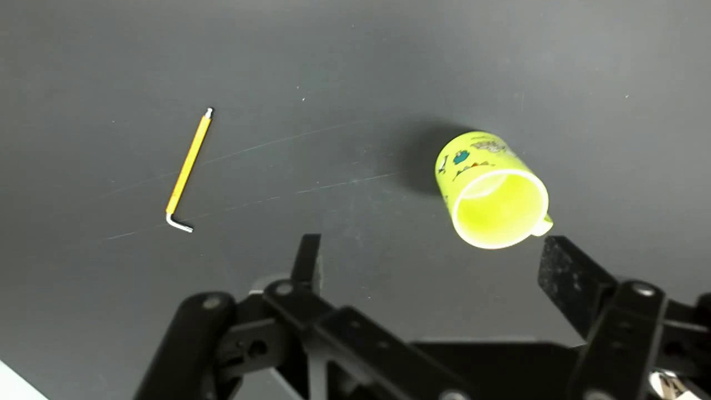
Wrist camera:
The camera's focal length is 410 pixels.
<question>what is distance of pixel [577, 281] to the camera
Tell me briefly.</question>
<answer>It's about 0.13 meters away.</answer>
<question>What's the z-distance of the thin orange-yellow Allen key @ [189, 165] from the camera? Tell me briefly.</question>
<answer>0.45 meters, roughly.</answer>
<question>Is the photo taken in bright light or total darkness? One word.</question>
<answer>Bright</answer>
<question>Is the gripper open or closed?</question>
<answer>The gripper is open.</answer>
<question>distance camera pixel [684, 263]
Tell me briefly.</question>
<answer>Its depth is about 0.53 meters.</answer>
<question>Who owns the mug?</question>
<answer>Can't tell from the photo.</answer>
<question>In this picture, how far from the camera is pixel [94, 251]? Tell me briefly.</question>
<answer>Somewhere near 0.51 meters.</answer>
